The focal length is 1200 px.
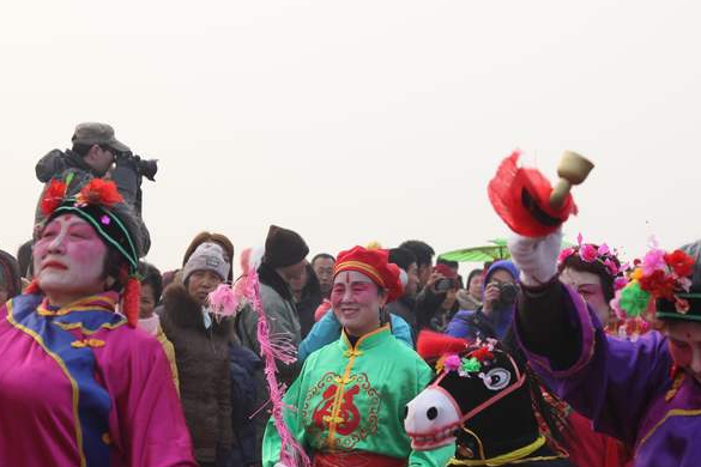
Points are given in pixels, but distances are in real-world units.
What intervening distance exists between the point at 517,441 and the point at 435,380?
0.45 m

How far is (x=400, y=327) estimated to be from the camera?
7.33m

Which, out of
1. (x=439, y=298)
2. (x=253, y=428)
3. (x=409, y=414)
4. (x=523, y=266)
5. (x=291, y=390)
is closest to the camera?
(x=523, y=266)

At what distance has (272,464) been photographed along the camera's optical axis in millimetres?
6112

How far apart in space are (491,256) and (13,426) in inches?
343

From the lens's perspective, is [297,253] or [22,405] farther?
[297,253]

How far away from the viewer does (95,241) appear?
14.2ft

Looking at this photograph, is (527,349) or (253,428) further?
(253,428)

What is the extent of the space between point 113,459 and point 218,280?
3.67m

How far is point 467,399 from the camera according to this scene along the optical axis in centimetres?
491

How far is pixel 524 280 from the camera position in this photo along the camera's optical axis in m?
3.46

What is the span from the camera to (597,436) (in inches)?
200

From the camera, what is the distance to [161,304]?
8046mm

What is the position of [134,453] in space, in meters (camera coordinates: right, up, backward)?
(-0.72, -0.74, -3.97)

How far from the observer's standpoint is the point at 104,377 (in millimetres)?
4059

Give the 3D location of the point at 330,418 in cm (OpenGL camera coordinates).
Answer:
(-10, -93, -595)

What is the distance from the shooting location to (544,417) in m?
5.05

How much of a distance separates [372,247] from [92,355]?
8.87 feet

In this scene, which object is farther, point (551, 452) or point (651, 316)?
point (551, 452)

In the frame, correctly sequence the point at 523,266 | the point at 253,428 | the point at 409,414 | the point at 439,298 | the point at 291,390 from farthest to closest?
the point at 439,298 → the point at 253,428 → the point at 291,390 → the point at 409,414 → the point at 523,266

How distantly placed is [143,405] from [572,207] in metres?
1.67

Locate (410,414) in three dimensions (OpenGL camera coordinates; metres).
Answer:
(0.25, -0.74, -4.89)

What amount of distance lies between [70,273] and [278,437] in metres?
2.29
